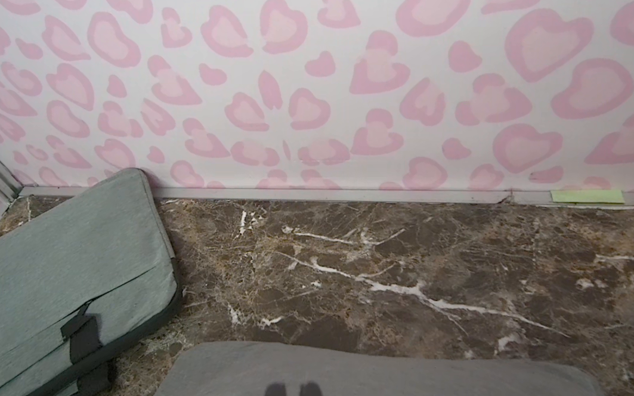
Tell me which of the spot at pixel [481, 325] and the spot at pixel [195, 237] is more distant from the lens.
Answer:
the spot at pixel [195, 237]
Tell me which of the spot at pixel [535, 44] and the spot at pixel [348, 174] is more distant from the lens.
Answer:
the spot at pixel [348, 174]
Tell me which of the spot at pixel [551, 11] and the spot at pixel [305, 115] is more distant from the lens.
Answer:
the spot at pixel [305, 115]
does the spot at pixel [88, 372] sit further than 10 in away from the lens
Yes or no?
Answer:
yes
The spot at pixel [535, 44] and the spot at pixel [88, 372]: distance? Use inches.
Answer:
23.4 in
